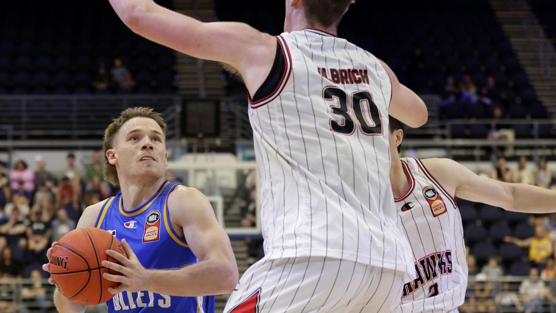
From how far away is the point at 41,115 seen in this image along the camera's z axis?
1595 cm

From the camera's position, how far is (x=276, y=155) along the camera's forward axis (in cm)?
244

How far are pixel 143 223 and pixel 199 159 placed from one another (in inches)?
370

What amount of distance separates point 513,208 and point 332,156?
1.96 m

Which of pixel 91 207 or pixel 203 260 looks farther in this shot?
pixel 91 207

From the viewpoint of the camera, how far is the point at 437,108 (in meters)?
16.6

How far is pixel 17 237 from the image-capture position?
11950mm

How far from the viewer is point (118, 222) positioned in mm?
3847

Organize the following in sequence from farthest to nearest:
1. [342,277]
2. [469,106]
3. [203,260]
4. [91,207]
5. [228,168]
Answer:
1. [469,106]
2. [228,168]
3. [91,207]
4. [203,260]
5. [342,277]

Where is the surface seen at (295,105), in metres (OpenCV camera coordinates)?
(0.06, -0.18, 2.43)

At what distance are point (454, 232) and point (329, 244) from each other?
182cm

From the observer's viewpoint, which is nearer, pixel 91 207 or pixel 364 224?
pixel 364 224

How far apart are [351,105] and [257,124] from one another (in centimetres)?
34

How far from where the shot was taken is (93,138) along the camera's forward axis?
52.7 ft

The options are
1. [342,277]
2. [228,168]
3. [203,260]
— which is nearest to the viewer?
[342,277]

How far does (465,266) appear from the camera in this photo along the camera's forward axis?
4.01m

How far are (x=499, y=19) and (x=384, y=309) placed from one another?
2128cm

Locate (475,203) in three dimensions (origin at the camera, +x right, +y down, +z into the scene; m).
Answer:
(4.00, 0.96, 14.29)

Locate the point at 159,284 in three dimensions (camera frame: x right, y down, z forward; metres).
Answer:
(-0.47, 0.51, 2.79)

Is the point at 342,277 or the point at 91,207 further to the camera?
the point at 91,207

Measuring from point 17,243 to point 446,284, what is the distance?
9.67 m

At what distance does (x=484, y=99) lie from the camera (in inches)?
673

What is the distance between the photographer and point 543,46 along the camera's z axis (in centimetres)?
2092
